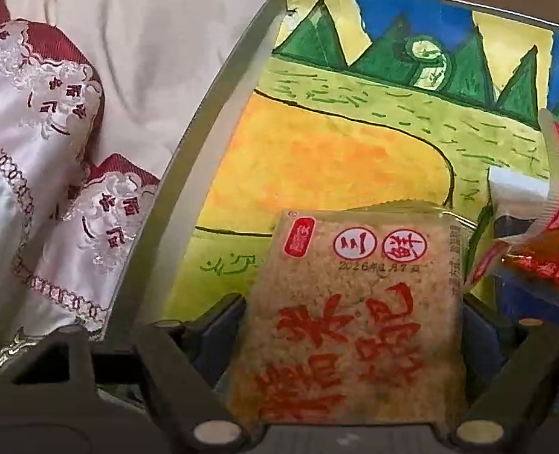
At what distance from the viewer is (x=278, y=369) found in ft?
0.413

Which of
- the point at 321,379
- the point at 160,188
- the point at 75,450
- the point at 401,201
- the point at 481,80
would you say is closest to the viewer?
the point at 75,450

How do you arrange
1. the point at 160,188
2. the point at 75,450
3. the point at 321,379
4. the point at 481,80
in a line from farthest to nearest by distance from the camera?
the point at 481,80 > the point at 160,188 > the point at 321,379 > the point at 75,450

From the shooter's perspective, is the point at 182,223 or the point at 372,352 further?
the point at 182,223

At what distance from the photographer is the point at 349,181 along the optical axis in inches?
8.27

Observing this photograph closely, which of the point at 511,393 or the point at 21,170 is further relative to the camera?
the point at 21,170

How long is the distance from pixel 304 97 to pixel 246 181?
0.061m

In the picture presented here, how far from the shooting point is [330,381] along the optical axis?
121 millimetres

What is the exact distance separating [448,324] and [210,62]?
19.9cm

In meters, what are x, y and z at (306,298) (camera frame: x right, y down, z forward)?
(0.008, 0.023, 0.139)

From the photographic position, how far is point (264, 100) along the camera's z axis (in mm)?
238

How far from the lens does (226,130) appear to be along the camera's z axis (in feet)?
0.727

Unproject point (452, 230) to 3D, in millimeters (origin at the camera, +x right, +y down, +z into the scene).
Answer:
(58, 1, 143)

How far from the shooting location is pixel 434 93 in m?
0.230

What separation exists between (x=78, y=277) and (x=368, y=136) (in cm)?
15.7

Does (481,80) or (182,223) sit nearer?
(182,223)

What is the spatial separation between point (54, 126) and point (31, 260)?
0.065 meters

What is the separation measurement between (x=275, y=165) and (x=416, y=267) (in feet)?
0.335

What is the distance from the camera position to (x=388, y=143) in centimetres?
21.8

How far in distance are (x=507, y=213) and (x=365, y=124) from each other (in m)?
0.086

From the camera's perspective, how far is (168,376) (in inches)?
3.18

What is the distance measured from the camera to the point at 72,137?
20.7cm

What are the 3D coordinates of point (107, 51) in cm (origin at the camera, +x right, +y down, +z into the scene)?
(-10.2, -9.7, 23.0)
